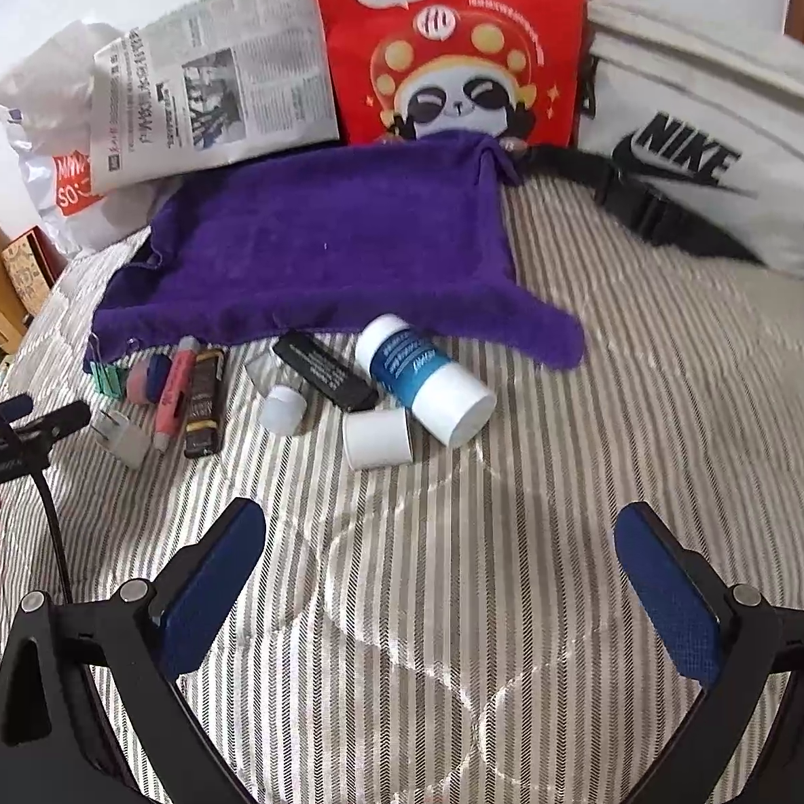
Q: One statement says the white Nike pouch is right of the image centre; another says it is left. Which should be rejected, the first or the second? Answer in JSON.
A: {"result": "the second"}
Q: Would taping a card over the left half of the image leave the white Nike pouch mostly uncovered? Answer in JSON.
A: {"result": "yes"}
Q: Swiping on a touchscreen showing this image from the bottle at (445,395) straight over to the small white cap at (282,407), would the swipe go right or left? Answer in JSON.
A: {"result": "left"}
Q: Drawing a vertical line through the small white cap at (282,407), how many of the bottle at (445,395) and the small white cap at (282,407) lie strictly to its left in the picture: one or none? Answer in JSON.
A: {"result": "none"}
